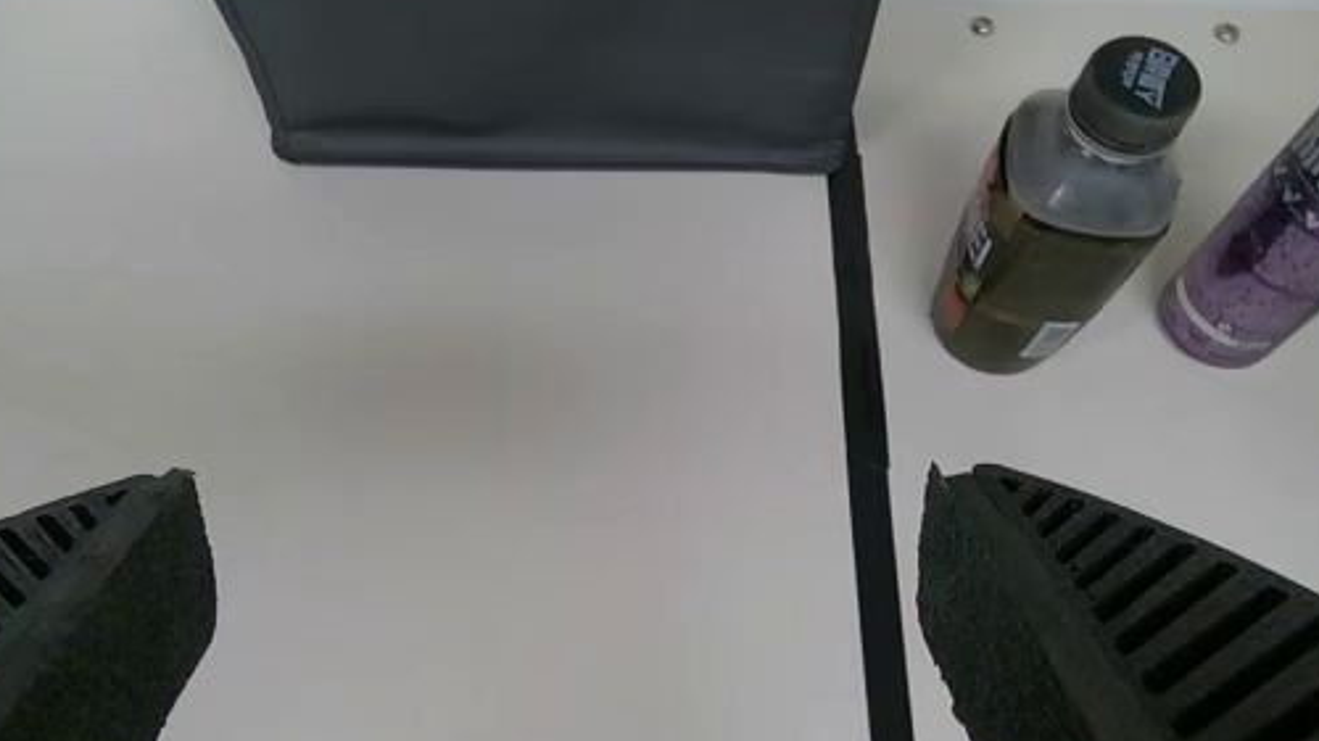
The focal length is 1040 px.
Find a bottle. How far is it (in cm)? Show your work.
Position in the image: (1074, 196)
Edge pixels: (986, 164), (1152, 246)
Size in pixels = sqrt((1152 - 986)**2 + (246 - 164)**2) = 185 px
True size ~ 7.0 cm
Distance from the camera = focal length * true size / size in pixels = 1040 * 7.0 / 185 = 39.4 cm
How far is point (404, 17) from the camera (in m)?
0.46
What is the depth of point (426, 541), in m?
0.46
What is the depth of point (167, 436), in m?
0.47
